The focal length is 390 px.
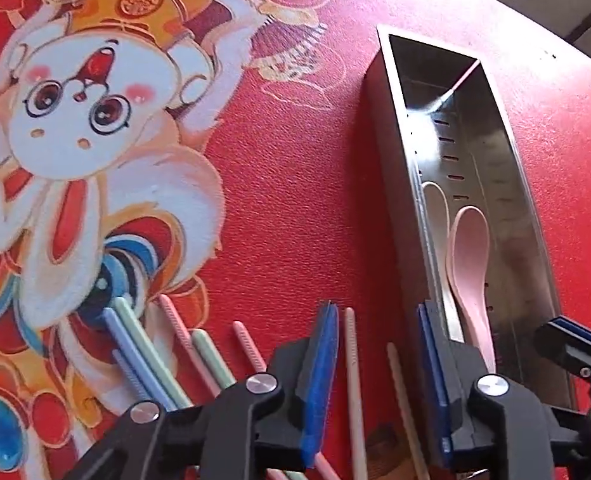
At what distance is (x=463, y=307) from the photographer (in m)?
0.21

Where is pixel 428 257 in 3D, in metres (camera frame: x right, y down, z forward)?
(0.065, 0.009, 0.184)

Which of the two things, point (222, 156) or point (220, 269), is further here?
point (222, 156)

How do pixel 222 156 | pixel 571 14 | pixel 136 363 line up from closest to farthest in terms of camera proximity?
pixel 136 363
pixel 222 156
pixel 571 14

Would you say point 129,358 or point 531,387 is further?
point 531,387

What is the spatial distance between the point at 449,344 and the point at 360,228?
0.458 ft

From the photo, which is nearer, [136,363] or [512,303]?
[136,363]

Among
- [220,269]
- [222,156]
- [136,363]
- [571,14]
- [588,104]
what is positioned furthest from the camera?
[571,14]

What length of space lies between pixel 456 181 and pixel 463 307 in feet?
0.32

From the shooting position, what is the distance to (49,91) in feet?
0.67

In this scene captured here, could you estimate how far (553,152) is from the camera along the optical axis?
0.998ft

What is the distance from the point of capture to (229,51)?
0.25m

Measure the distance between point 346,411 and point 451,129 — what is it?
216 millimetres

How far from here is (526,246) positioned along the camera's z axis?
0.714ft

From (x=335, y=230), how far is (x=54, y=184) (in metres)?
0.17

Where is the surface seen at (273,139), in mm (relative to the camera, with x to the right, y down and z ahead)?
(-14, -61, 233)

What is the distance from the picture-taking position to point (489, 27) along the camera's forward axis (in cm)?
35.2

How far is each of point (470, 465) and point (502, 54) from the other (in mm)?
412

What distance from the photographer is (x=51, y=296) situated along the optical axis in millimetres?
172

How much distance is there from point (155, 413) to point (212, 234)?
14.0 centimetres

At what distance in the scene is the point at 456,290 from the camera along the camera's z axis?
210 mm

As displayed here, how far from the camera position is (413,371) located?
202 mm

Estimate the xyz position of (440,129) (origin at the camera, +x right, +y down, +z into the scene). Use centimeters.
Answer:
(10.7, -8.4, 27.1)
